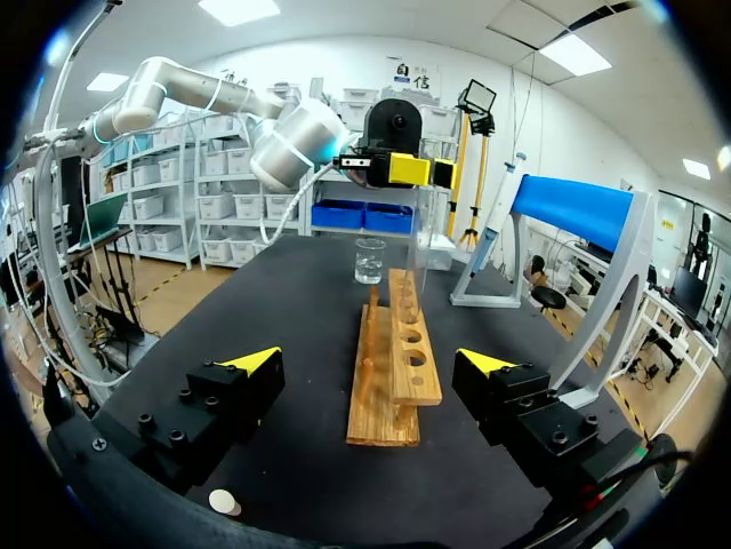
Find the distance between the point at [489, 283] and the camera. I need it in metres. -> 0.562 metres
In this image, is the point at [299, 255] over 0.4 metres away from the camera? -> yes
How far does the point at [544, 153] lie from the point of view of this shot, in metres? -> 2.050 metres
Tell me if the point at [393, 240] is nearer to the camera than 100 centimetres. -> no
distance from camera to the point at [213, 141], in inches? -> 77.8 inches
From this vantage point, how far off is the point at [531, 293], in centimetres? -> 153.4 centimetres
